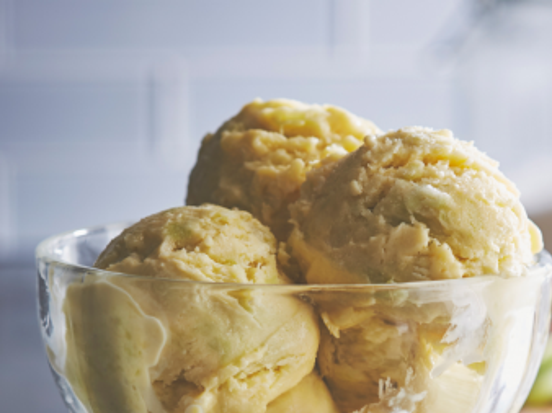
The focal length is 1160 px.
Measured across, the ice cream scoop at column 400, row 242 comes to 5.8 cm.
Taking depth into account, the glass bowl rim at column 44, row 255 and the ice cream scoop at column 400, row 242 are 7.8 cm apart.
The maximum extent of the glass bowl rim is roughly 11.2 cm.
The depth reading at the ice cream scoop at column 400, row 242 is 23.9 cm.
